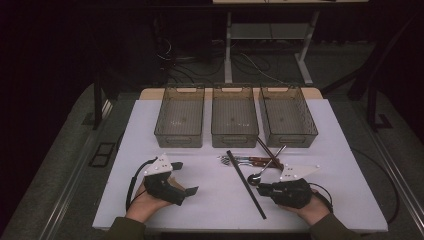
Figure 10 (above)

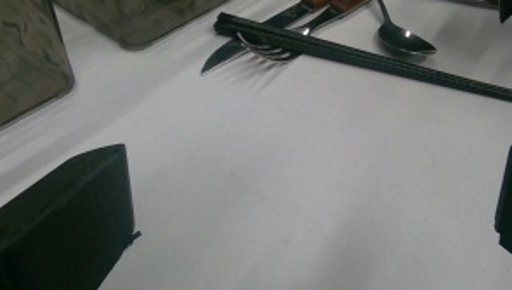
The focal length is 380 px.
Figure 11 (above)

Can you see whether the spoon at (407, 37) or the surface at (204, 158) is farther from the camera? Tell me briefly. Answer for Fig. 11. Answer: The farther one is the spoon at (407, 37).
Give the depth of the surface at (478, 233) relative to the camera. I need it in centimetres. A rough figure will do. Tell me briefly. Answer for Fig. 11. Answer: The depth is 17 cm.
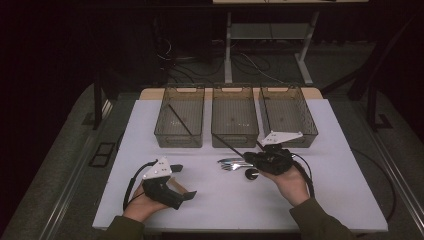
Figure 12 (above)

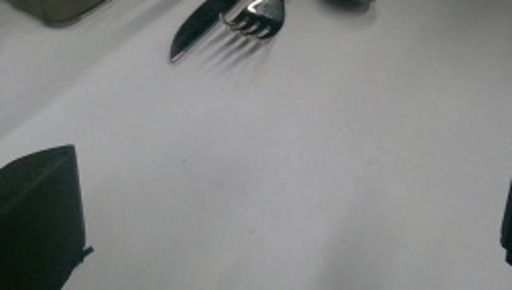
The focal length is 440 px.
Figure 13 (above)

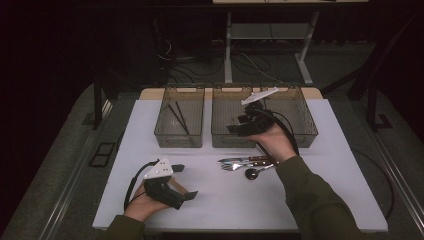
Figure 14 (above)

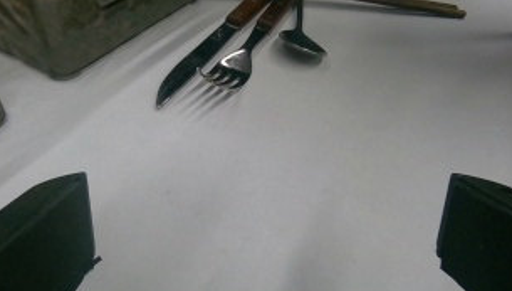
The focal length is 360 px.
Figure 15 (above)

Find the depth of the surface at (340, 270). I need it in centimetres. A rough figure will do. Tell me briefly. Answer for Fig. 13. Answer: Approximately 15 cm.
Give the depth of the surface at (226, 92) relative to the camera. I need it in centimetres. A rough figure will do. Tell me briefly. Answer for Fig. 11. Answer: Somewhere near 21 cm.
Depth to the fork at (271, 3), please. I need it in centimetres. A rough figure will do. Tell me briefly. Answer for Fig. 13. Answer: 24 cm.
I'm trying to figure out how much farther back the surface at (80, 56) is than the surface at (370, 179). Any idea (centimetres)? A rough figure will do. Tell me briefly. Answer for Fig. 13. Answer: Estimated 3 cm.
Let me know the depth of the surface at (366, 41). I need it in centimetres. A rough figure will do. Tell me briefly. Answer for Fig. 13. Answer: 24 cm.
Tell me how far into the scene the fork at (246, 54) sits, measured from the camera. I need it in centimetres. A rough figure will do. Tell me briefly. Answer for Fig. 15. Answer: It's 25 cm away.
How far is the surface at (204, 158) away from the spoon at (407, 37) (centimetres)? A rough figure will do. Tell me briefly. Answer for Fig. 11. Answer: About 17 cm.
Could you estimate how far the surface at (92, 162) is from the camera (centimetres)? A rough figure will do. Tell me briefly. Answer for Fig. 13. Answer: Around 17 cm.
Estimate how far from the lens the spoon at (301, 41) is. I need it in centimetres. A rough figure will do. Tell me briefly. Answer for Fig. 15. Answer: About 26 cm.
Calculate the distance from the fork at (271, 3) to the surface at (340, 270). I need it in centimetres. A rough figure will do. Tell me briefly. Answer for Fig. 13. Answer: Around 15 cm.
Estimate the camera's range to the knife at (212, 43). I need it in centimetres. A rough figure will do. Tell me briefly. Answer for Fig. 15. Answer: Approximately 25 cm.
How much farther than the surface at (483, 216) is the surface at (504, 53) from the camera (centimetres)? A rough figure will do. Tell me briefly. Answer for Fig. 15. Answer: The surface at (504, 53) sits 24 cm further back.
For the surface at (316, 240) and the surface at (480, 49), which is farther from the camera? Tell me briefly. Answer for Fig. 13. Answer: That's the surface at (480, 49).
